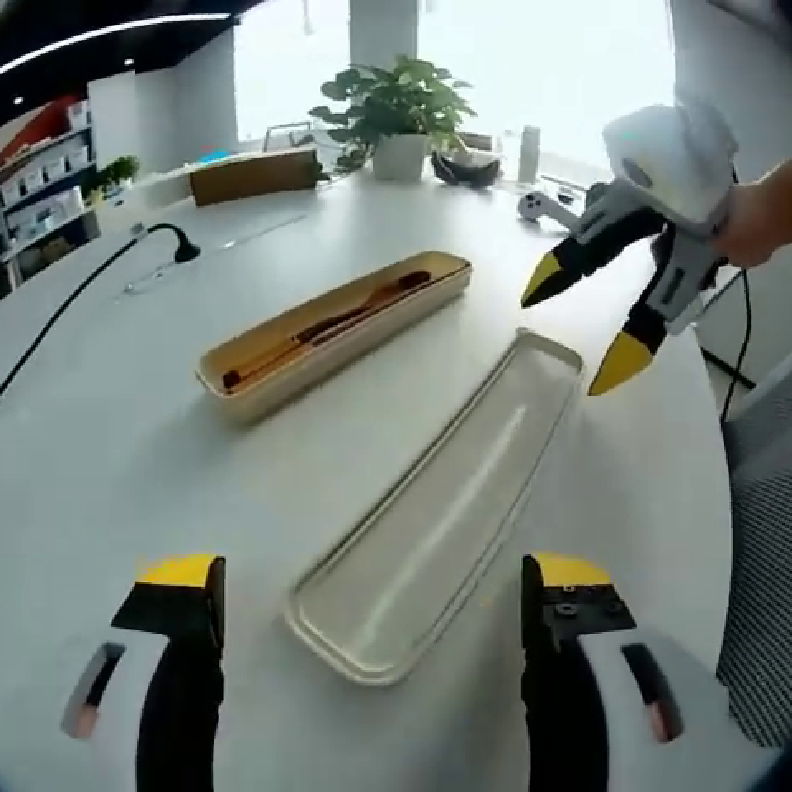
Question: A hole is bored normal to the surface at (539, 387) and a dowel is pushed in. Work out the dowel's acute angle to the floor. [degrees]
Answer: 90

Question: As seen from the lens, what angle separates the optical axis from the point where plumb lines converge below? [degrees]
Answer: 46

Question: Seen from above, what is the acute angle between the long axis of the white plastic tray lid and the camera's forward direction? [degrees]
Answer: 34

